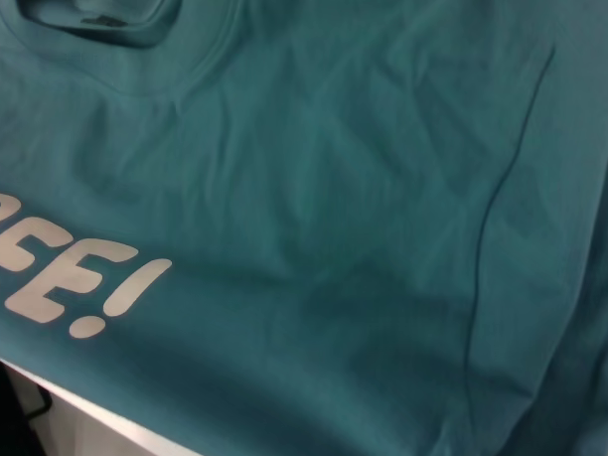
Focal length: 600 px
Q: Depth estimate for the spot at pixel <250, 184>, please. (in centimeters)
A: 30.4 centimetres
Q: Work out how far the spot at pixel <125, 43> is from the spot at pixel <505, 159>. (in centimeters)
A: 22.5 centimetres
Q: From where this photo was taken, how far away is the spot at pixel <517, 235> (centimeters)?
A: 24.1 centimetres
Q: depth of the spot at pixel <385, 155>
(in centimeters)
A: 26.6 centimetres
